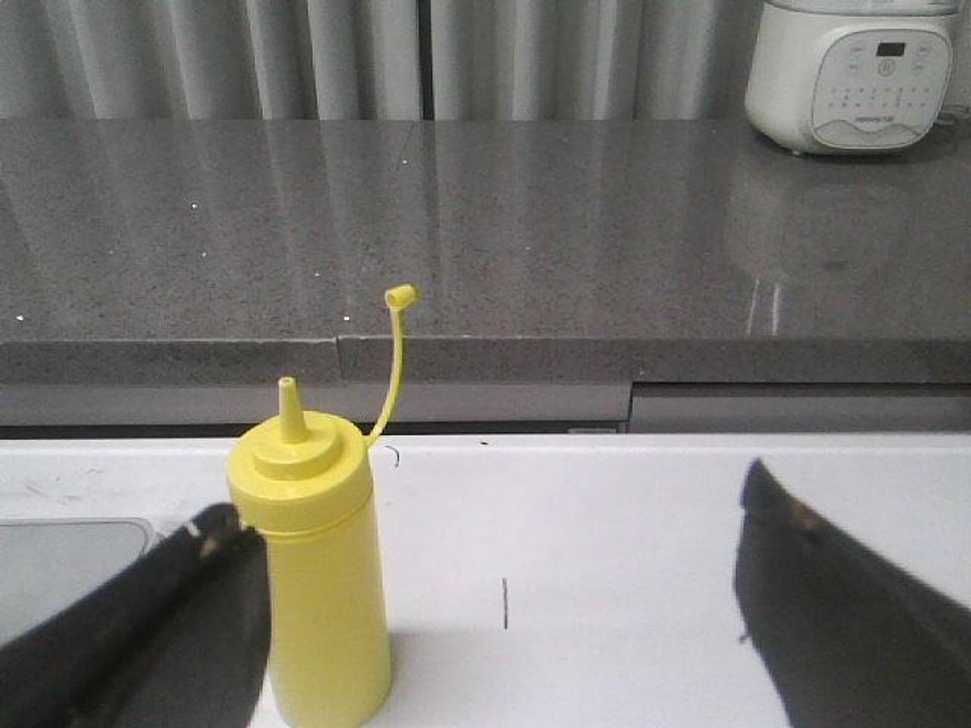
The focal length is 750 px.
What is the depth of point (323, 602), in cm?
33.9
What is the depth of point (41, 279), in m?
0.64
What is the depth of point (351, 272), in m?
0.65
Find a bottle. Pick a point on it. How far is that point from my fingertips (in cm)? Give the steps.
Where the fingertips would meet: at (500, 551), depth ≈ 11.7 cm
Bottle: at (301, 486), depth ≈ 31.2 cm
Forward = object depth - fingertip depth = 31.2 - 11.7 = 19.5 cm
Right of the fingertips ≈ -7.8 cm
Down from the fingertips ≈ 2.6 cm
Distance = √(forward² + right² + down²) = √(19.5² + (-7.8)² + 2.6²) = 21.2 cm
